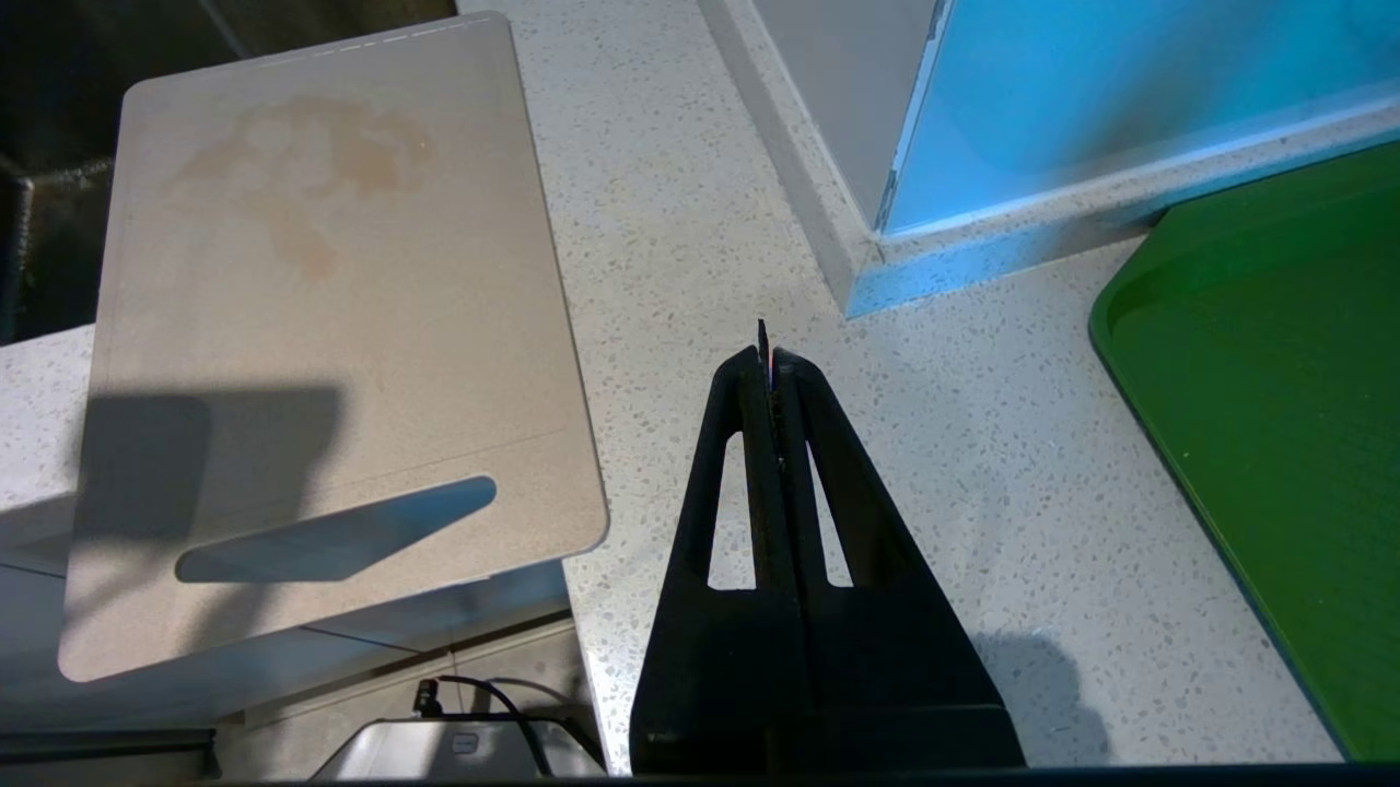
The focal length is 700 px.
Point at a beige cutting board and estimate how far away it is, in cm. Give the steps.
Location: (318, 329)
Endpoints: (90, 386), (563, 290)
Size in the image = √((563 - 90)² + (386 - 290)²) = 483 px
Actual size ≈ 25.9 cm
Distance = focal length · actual size / size in the image = 700 · 25.9 / 483 = 37.5 cm
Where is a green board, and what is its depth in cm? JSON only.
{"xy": [1269, 437], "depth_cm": 33.9}
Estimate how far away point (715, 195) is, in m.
0.412
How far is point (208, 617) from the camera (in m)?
0.323
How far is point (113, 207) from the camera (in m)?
0.419
